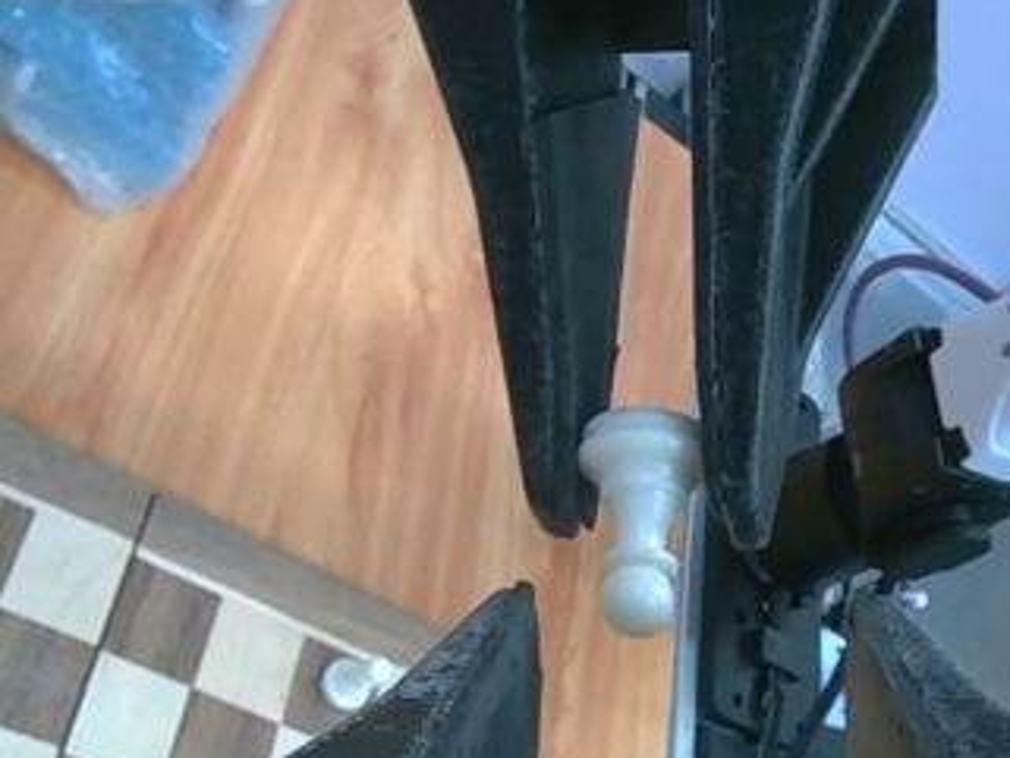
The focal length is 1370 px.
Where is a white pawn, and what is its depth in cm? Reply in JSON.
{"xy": [637, 454], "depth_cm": 15.2}
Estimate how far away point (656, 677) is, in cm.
57.2
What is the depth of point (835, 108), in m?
0.15
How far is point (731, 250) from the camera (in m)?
0.14
